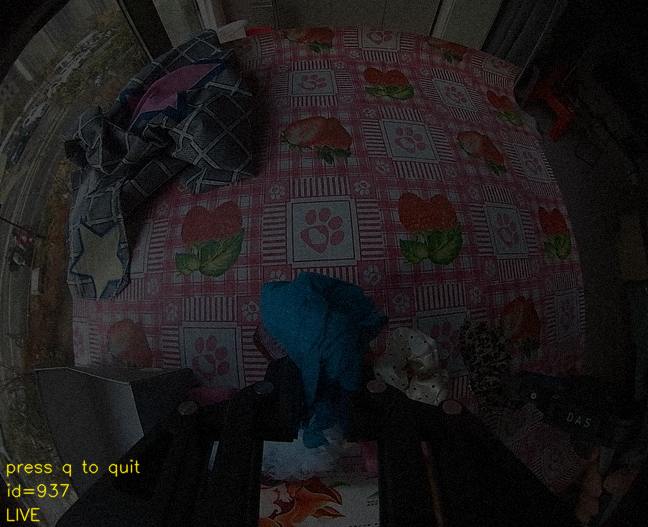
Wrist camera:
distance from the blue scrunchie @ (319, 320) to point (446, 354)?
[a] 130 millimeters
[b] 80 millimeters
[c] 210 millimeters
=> c
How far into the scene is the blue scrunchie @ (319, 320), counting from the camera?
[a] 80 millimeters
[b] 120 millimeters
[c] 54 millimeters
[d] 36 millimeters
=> a
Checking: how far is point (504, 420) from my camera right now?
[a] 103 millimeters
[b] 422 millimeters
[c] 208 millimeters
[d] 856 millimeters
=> c
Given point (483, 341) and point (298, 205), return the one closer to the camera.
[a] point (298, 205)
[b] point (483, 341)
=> b
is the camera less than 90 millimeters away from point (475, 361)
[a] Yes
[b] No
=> b
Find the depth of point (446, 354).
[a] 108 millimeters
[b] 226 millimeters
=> b
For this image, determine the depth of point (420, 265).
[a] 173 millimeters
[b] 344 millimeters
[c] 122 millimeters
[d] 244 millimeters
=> d
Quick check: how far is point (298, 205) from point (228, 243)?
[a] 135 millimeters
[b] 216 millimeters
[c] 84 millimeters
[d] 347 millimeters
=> c
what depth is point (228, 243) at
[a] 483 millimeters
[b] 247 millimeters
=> b
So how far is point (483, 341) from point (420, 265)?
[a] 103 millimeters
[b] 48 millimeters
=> a
